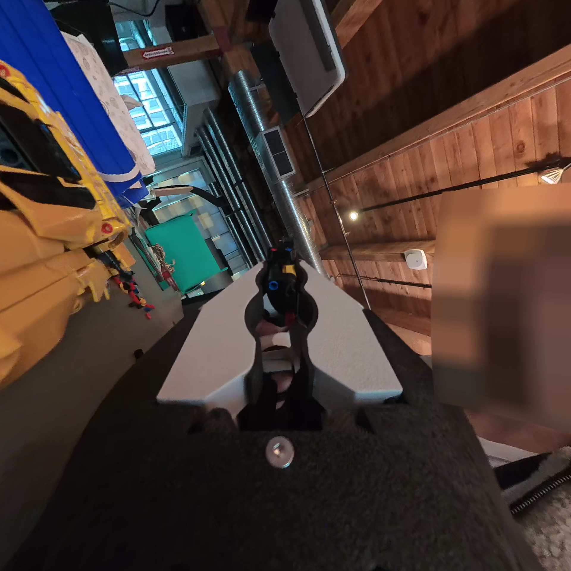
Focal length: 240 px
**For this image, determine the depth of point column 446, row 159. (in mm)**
2428 millimetres.

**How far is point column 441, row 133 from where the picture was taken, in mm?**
2332 millimetres.

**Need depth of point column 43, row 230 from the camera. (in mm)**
72 millimetres.

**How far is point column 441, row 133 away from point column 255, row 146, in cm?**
249.5 centimetres.

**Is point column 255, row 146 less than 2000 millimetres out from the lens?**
No.

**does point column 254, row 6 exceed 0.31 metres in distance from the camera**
Yes.

